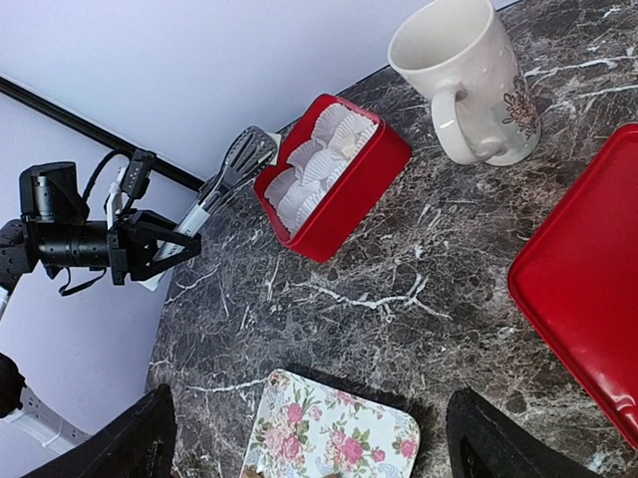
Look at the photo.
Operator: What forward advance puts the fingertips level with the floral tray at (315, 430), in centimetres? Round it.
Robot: 14 centimetres
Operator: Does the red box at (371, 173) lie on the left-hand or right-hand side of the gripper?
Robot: right
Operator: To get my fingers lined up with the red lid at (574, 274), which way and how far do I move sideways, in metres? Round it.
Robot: 0.19 metres to the right
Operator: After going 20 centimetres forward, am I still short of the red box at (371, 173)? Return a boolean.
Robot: true
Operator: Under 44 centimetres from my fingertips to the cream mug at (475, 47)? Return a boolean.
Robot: true
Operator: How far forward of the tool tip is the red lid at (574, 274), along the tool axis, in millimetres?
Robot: 105 millimetres
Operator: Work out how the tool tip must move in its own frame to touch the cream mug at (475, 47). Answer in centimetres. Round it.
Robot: 10 centimetres to the right, 12 centimetres up and 15 centimetres forward
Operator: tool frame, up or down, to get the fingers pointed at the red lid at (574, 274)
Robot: down
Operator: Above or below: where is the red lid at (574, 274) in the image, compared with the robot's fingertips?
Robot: above
